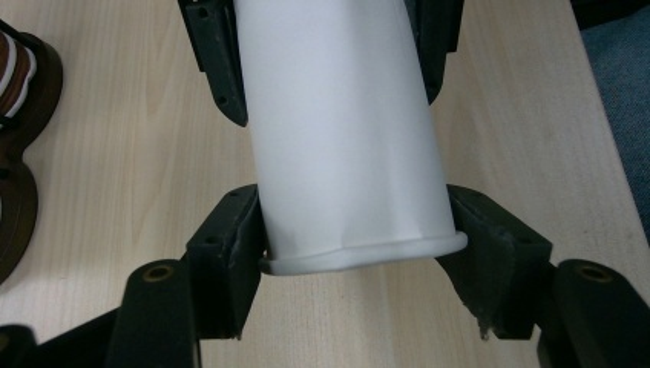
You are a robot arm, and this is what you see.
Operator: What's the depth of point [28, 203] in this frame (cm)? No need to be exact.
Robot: About 23 centimetres from the camera.
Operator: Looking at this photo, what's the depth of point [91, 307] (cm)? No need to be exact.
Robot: The camera is 20 centimetres from point [91, 307].
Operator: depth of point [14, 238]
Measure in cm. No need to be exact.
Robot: Somewhere near 22 centimetres.
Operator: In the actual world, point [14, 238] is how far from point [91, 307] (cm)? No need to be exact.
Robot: I'd say 8 centimetres.
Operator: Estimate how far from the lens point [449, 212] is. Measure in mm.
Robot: Around 79 millimetres.
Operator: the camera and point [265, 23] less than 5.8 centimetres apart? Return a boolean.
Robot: False
